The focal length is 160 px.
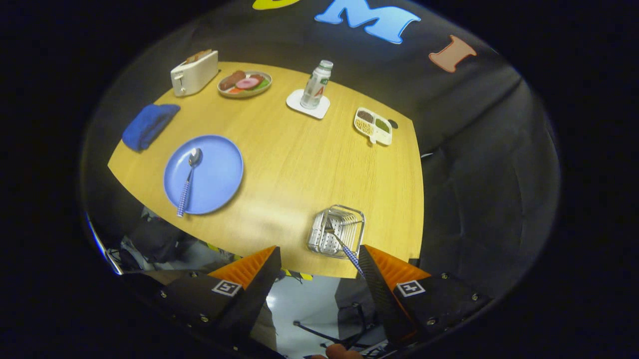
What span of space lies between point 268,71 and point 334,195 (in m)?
0.69

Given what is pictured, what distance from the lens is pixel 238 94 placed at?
0.40 metres

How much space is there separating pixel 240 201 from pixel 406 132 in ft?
2.28

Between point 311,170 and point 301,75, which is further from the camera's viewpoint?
point 301,75

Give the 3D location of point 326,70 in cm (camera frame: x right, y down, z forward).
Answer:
(0.6, -35.4, 33.2)

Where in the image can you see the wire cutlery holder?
[336,232]

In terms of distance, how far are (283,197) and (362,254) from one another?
0.26 m

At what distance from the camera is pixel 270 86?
0.48 meters

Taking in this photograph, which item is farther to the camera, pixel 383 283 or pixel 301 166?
pixel 301 166

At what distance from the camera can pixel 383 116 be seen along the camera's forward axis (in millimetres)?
614

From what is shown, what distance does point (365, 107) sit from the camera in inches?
23.47

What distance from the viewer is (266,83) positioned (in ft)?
1.48

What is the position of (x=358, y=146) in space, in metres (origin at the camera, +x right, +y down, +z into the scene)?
(0.106, -0.140, 0.487)

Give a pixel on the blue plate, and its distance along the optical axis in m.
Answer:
(219,174), 0.317 m

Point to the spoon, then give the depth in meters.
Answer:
(188, 181), 0.276 meters

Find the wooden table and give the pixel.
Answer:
(299, 164)

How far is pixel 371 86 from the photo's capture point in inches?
23.72

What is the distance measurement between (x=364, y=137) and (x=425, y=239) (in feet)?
1.52

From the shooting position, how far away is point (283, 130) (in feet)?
1.39

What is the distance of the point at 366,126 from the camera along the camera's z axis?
0.52 m
